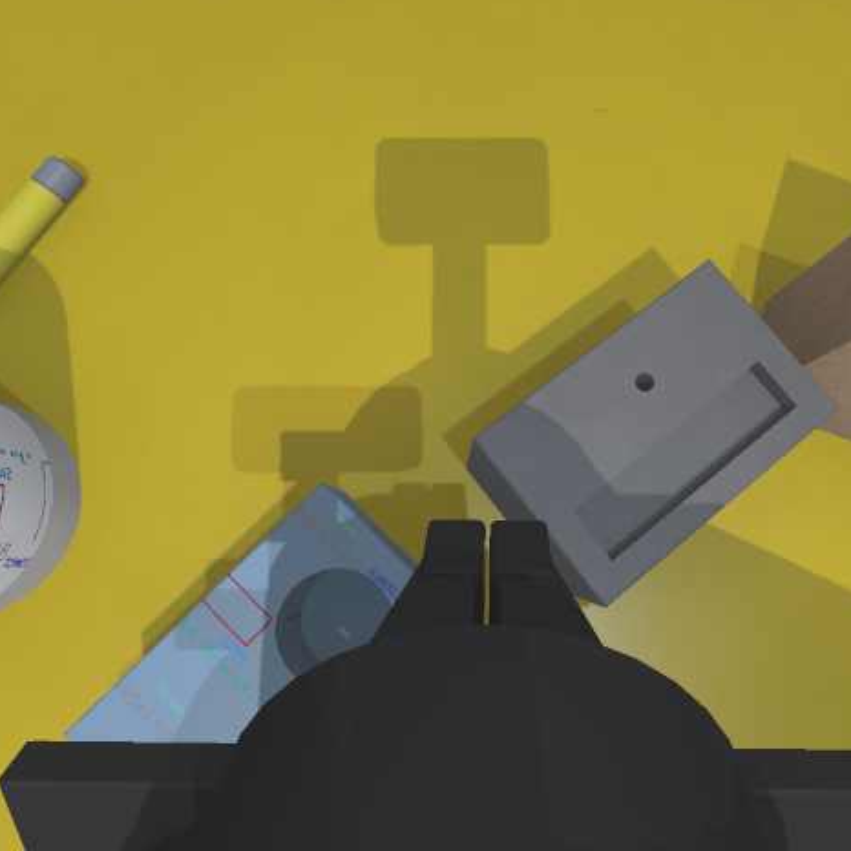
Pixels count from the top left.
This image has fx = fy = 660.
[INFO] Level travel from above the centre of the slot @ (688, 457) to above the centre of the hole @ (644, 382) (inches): 0.8
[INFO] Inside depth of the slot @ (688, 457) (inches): 0.2
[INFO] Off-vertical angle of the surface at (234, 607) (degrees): 90
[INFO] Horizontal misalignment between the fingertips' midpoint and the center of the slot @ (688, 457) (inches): 2.1
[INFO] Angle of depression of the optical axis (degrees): 79
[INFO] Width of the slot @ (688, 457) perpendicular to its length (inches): 0.6
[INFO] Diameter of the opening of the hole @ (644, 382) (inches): 0.2
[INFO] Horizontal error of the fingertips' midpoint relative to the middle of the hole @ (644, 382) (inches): 2.2
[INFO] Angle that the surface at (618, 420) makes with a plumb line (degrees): 90
